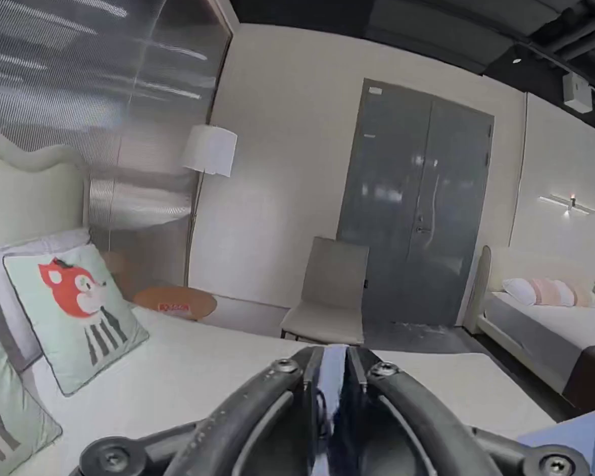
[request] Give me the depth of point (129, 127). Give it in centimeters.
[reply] 144.7 cm.
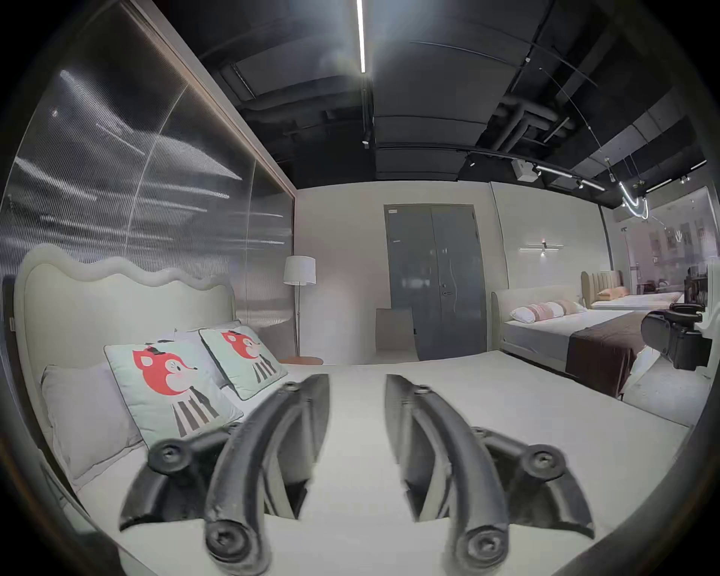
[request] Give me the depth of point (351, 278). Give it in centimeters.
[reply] 299.3 cm.
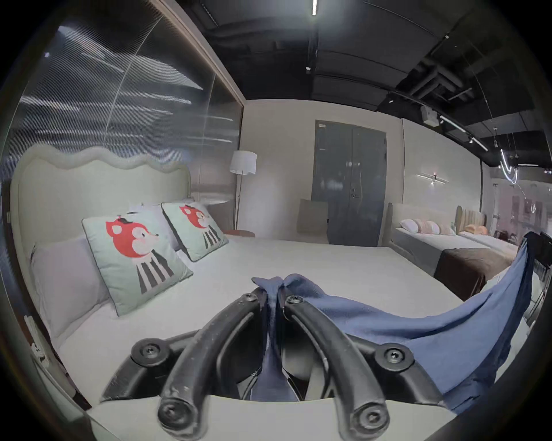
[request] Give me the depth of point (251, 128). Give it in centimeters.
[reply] 278.0 cm.
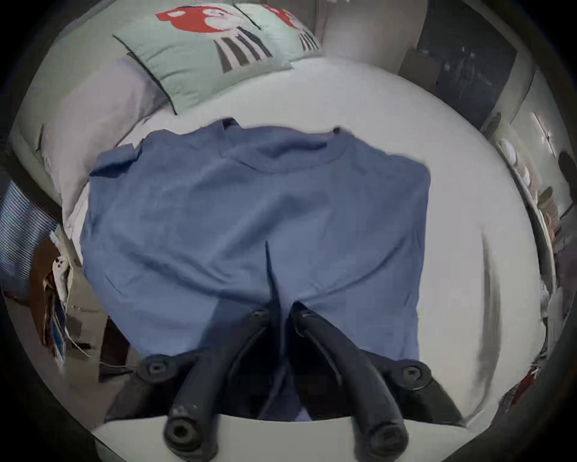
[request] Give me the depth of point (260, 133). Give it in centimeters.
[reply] 18.2 cm.
